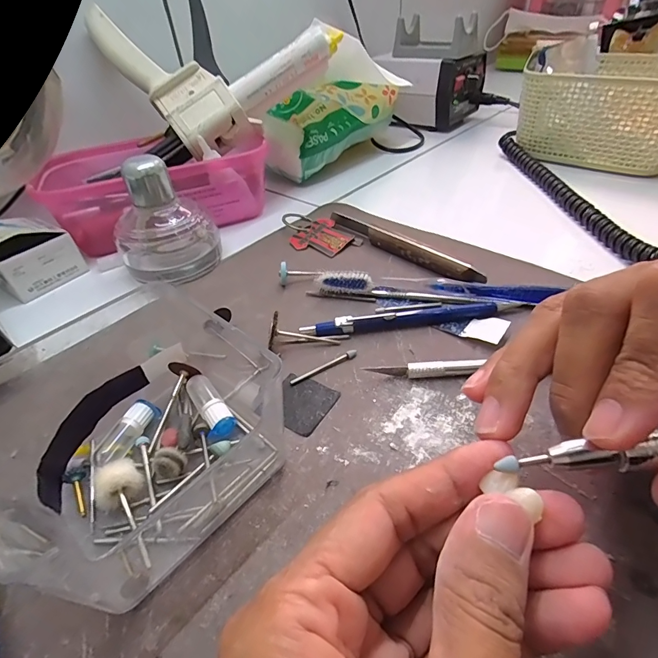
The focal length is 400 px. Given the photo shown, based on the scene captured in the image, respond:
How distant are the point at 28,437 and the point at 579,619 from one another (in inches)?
9.39

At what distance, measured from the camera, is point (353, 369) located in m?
0.225

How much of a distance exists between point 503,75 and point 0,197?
90.5 centimetres

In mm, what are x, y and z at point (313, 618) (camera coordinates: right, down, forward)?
(-3, 65, 89)

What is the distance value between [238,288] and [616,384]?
9.55 inches

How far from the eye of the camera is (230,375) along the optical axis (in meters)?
0.235

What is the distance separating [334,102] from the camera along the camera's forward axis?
1.377 feet

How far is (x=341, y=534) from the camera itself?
0.105m

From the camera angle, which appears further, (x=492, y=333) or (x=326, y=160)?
(x=326, y=160)

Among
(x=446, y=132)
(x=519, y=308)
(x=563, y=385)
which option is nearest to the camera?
(x=563, y=385)

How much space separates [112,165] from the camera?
15.15 inches

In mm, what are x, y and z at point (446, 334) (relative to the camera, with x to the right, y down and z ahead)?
(71, 4, 241)

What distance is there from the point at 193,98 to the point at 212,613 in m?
0.352

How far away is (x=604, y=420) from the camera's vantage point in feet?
0.336

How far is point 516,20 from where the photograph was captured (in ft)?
2.646

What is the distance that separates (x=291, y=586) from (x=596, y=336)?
104mm

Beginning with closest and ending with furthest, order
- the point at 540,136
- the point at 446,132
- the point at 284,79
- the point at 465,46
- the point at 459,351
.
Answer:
1. the point at 459,351
2. the point at 284,79
3. the point at 540,136
4. the point at 465,46
5. the point at 446,132

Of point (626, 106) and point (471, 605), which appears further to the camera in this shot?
point (626, 106)

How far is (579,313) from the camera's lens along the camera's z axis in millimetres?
116

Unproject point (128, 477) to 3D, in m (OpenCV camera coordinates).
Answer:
(-0.083, 0.061, 0.166)

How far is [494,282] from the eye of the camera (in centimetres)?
30.7

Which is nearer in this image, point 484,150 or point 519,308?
point 519,308
